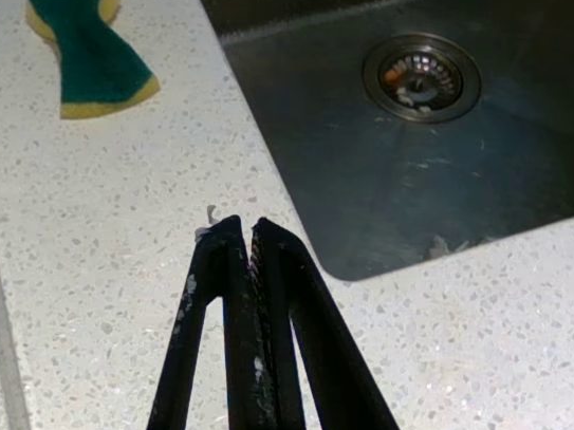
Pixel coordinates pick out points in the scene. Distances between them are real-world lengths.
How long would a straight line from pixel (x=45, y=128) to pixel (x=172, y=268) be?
9.8 cm
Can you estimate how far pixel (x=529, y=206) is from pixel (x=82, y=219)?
44.2 cm
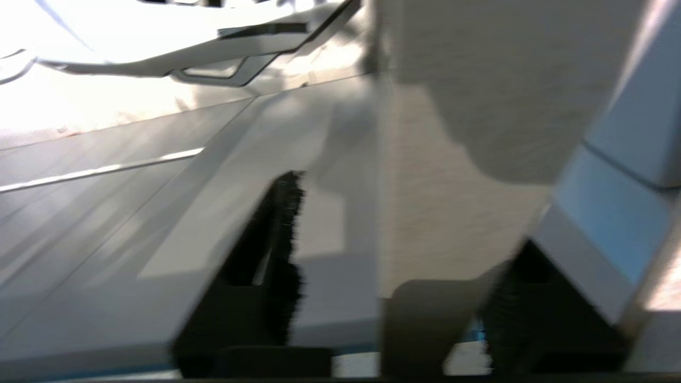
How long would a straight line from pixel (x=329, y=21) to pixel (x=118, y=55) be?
41.6 cm
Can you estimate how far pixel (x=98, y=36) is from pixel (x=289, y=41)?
38.0 cm
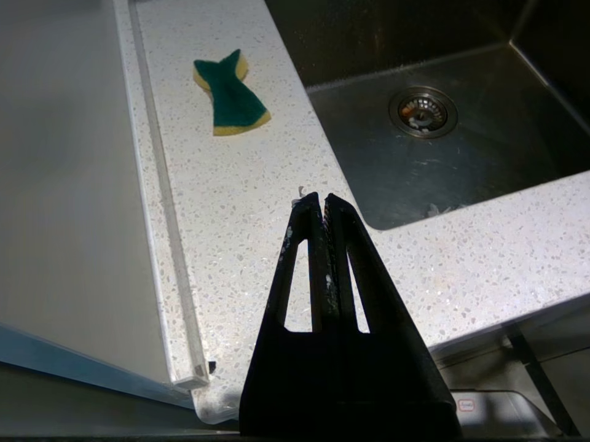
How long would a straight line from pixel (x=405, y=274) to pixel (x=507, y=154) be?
43.1 cm
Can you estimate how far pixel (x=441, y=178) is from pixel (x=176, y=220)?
44.1 cm
